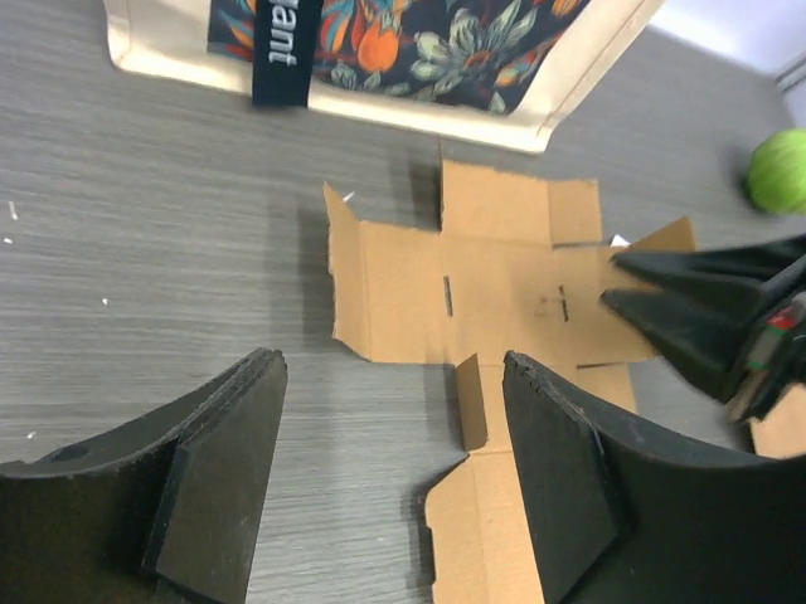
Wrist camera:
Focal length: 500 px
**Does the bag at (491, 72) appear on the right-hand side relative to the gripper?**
yes

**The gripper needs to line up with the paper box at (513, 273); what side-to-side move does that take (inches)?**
3.5 to the right

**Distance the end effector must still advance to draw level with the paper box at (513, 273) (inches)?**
7.2

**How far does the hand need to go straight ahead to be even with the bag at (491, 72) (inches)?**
10.4

